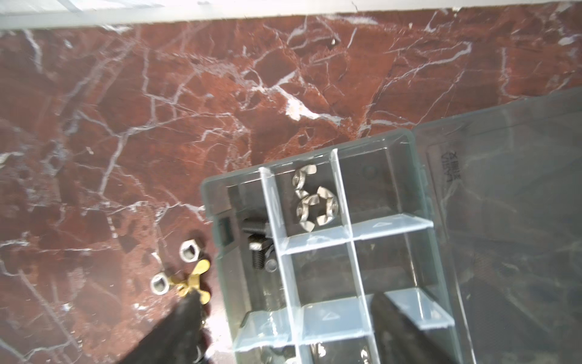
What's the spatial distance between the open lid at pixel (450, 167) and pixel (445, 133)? 33 millimetres.
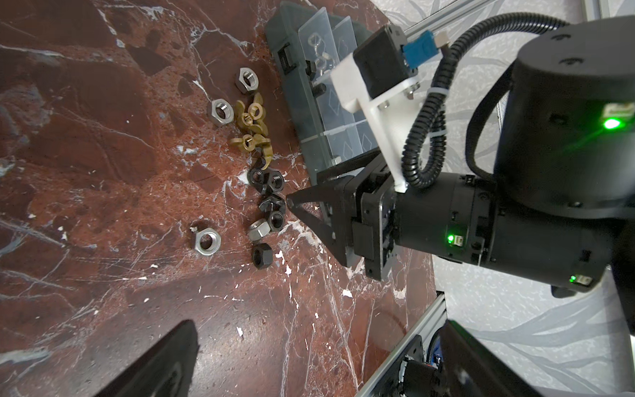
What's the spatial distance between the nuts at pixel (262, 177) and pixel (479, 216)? 219 millimetres.
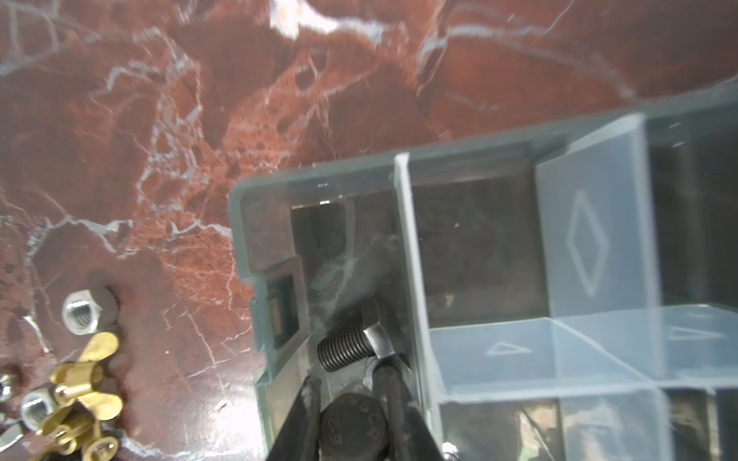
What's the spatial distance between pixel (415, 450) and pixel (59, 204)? 236 millimetres.
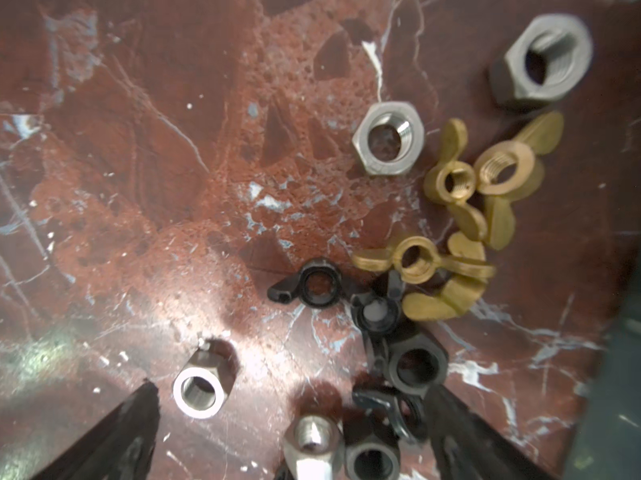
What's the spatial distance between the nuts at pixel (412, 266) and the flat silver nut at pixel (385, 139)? 48 millimetres.
